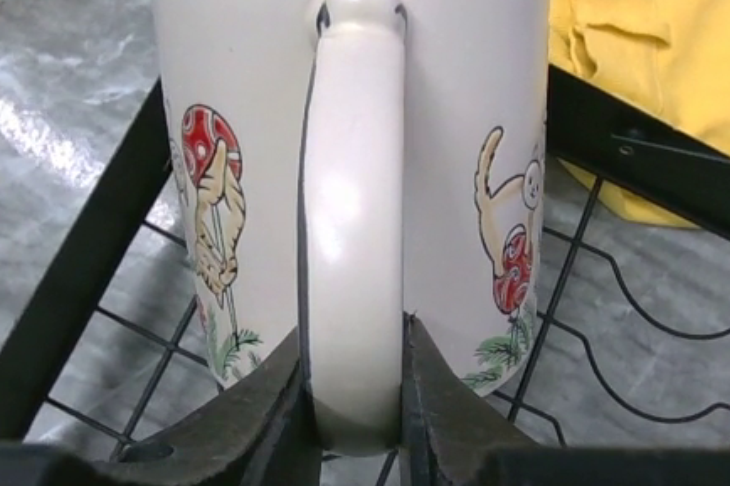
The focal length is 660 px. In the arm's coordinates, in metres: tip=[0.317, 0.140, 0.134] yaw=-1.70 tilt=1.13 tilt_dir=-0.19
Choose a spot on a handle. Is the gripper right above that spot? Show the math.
Handle: pixel (350, 148)
Spot straight below the gripper: (360, 332)
Gap right in the picture ≈ -0.006 m
Gap up in the picture ≈ 0.023 m
Picture right, in the arm's axes = (cos(yaw), sin(yaw)) = (cos(-1.70), sin(-1.70)) = (-0.129, -0.992)
Picture up, in the arm's axes = (-sin(yaw), cos(yaw)) = (0.992, -0.129)
Move = gap right · picture right + gap up · picture up = -0.006 · (-0.129, -0.992) + 0.023 · (0.992, -0.129) = (0.024, 0.003) m
Goal = tip + move = (0.317, 0.140) + (0.024, 0.003) = (0.341, 0.143) m
Distance to move = √(0.024² + 0.003²) = 0.024 m
Lined up (within 0.02 m)? 0.024 ≥ 0.02, so no
